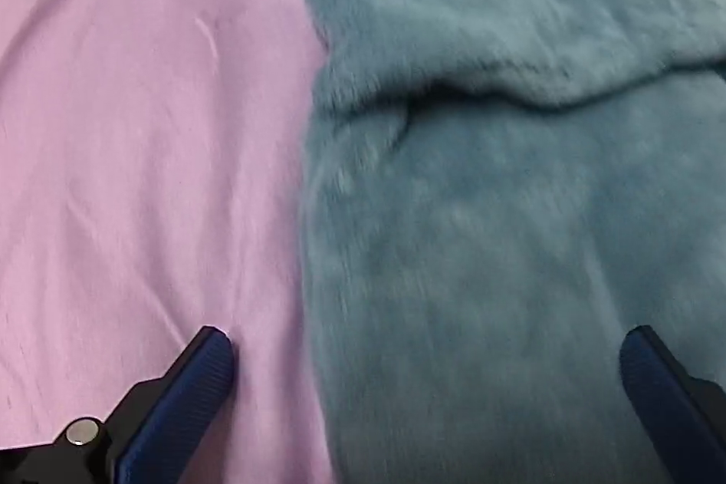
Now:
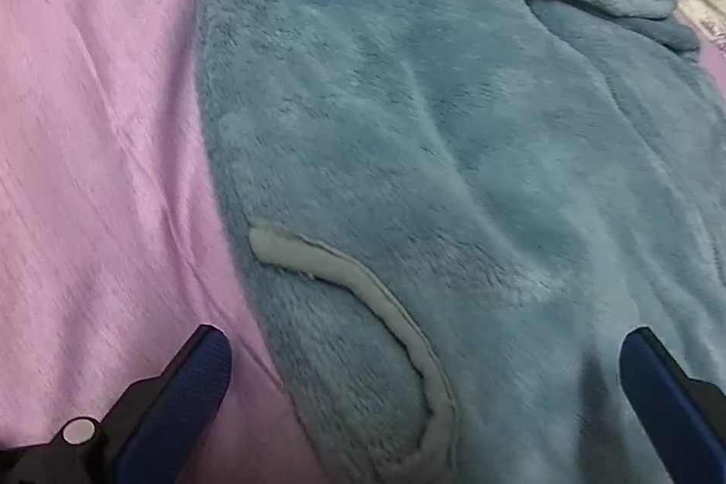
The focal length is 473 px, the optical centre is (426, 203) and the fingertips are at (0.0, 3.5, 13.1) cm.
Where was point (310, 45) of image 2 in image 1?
[456, 284]
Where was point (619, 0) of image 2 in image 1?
out of view
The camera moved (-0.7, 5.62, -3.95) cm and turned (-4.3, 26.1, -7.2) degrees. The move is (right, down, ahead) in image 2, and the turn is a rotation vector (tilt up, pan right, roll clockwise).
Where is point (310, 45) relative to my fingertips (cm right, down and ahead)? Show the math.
In image 1: (456, 284)
Lens distortion: small
With the camera's turn undone = (456, 284) rotated by (4.3, -26.1, 7.2) degrees = (222, 241)
Disparity in y = 241 − 45 = 196 px
Pixels from centre = 241 − 203 = 38 px
Depth = (focal length × move down − pixels from centre × move ahead) ÷ disparity = (473 × 5.62 − 38 × (-3.95)) ÷ 196 = (2658.26 − (-150.1)) ÷ 196 = 2808.36 ÷ 196 = 14.3 cm
Right of the camera ≈ -3.7 cm
Down from the camera ≈ -5.1 cm
From the fingertips = (right, down, depth) − fingertips = (-3.7, -5.1, 14.3) − (0.0, 3.5, 13.1) = (-3.7, -8.6, 1.2) cm
Would the fingertips close on that exact spot? no
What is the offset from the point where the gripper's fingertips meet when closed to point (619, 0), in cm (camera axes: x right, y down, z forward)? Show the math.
In image 1: out of view, so can't triangulate
Estimated depth ≈ 26.3 cm
Right of the camera ≈ 12.3 cm
Down from the camera ≈ -12.9 cm
From the fingertips = (right, down, depth) − fingertips = (12.3, -12.9, 26.3) − (0.0, 3.5, 13.1) = (12.3, -16.4, 13.2) cm
Would the fingertips close on that exact spot? no
